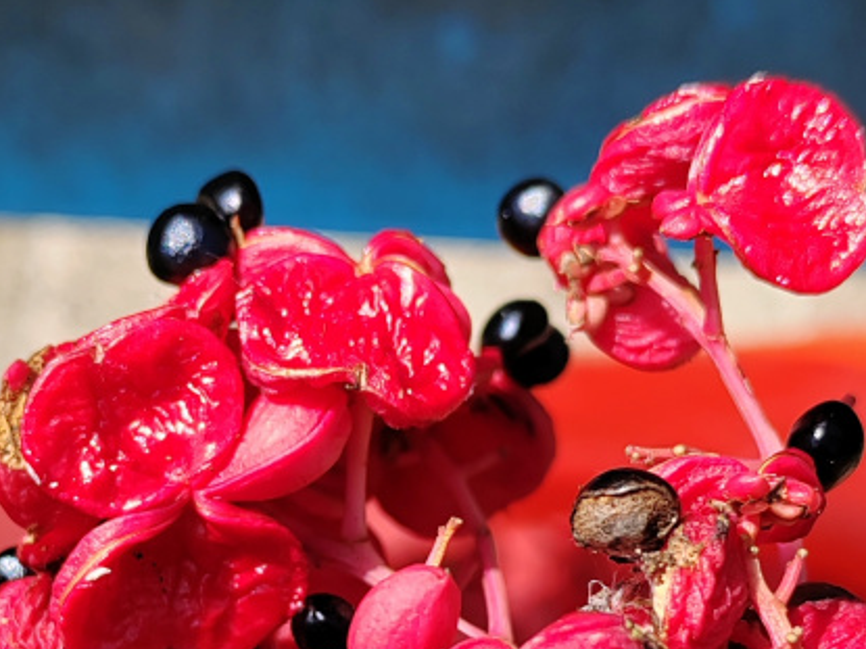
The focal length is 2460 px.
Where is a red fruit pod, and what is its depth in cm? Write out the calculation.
Location: (178, 585)
Edge pixels: (53, 608), (307, 566)
Size in the image = sqrt((307 - 53)^2 + (608 - 566)^2) = 257 px
Real size ≈ 1.6 cm
Distance = focal length * real size / size in the image = 2460 * 1.6 / 257 = 15.3 cm
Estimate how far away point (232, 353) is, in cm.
15.8
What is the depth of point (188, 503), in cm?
15.3
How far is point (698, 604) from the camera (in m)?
0.15
